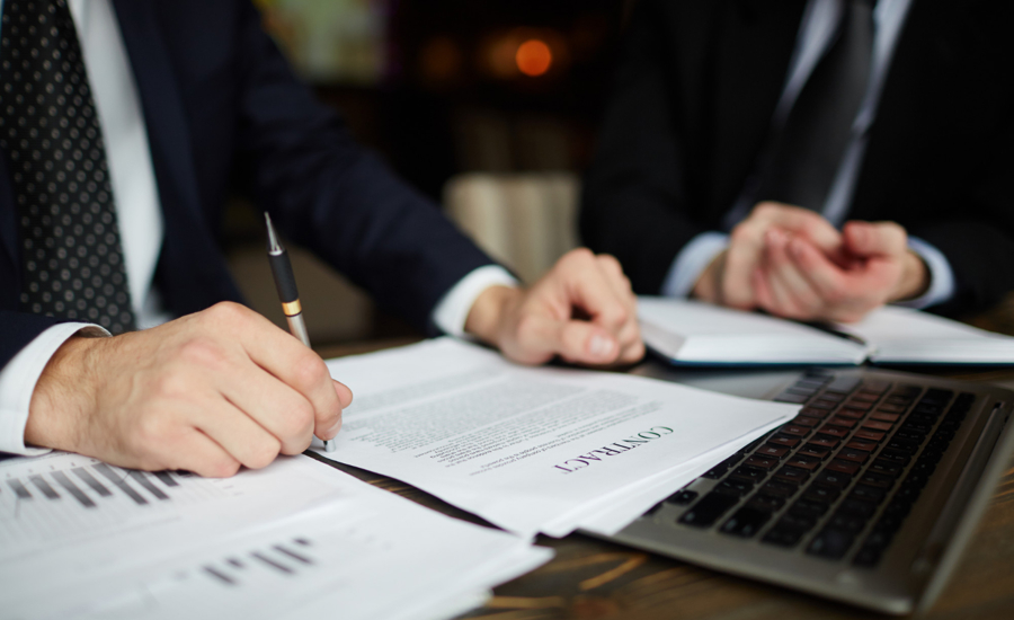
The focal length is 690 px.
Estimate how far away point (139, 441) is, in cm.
32.0
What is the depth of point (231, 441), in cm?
32.4
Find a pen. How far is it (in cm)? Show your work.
Position in the image: (288, 295)
Edges: (266, 212), (331, 451)
Span in the image = sqrt((331 - 266)^2 + (451 - 212)^2) = 248 px
Physical span: about 13.2 cm
Distance from the camera = focal length * physical span / span in the image = 690 * 13.2 / 248 = 36.7 cm
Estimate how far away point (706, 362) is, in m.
0.513
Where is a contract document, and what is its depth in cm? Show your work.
Position in the image: (535, 433)
Edges: (346, 419), (792, 416)
Span in the image = sqrt((792 - 346)^2 + (419 - 416)^2) = 446 px
Physical span: about 24.5 cm
Distance from the camera = focal length * physical span / span in the image = 690 * 24.5 / 446 = 37.9 cm
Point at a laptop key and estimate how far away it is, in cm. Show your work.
Position in the image: (708, 510)
Edges: (679, 522), (736, 496)
Span in the image = sqrt((736 - 679)^2 + (522 - 496)^2) = 63 px
Physical span: about 2.6 cm
Distance from the camera = focal length * physical span / span in the image = 690 * 2.6 / 63 = 28.5 cm
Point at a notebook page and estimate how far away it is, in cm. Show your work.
Position in the image: (737, 335)
Edges: (642, 321), (865, 355)
Span in the image = sqrt((865 - 642)^2 + (355 - 321)^2) = 226 px
Physical span: about 17.0 cm
Distance from the camera = focal length * physical span / span in the image = 690 * 17.0 / 226 = 51.9 cm
